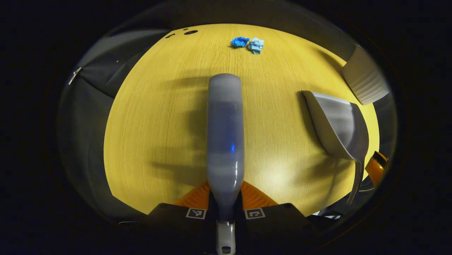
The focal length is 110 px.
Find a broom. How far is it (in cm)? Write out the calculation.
Position in the image: (225, 131)
Edges: (207, 164), (244, 164)
Span in the image = 244 - 207 = 37 px
Actual span ≈ 3.5 cm
Depth = focal length × actual span / span in the image = 110 × 3.5 / 37 = 10.4 cm
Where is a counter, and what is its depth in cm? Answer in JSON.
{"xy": [159, 117], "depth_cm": 15.7}
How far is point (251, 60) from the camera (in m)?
0.176
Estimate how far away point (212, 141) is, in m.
0.104
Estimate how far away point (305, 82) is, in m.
0.165
